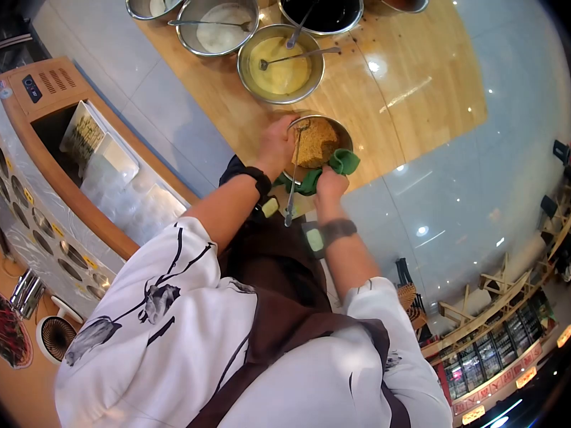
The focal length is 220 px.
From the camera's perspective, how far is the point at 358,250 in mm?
351

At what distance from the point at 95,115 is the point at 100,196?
408 mm

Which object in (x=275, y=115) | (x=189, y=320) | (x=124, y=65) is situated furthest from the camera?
(x=124, y=65)

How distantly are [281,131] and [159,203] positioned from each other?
0.835 metres

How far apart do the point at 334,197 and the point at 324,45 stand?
0.344 meters

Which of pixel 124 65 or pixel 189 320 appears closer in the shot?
pixel 189 320

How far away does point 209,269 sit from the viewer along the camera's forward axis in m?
0.243

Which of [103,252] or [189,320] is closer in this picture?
[189,320]

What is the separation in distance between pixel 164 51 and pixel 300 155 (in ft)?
1.417

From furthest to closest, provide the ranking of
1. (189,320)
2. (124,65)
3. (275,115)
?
(124,65), (275,115), (189,320)

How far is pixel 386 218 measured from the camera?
1.419m

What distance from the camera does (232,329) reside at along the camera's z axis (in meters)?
0.161

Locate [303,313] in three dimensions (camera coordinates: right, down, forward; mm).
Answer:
(21, 114, 232)

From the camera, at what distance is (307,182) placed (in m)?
0.457

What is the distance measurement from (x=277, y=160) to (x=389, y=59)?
37.5cm

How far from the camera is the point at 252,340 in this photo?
0.541ft

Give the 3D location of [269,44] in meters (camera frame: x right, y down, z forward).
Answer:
(-0.028, -0.353, 0.359)

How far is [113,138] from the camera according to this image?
76.0 cm

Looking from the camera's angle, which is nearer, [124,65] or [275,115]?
[275,115]

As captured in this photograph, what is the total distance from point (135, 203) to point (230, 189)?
83.0 centimetres

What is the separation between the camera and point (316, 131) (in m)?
0.494

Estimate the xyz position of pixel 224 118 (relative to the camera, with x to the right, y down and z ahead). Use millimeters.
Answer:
(-143, -223, 467)

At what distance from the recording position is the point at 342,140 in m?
0.486
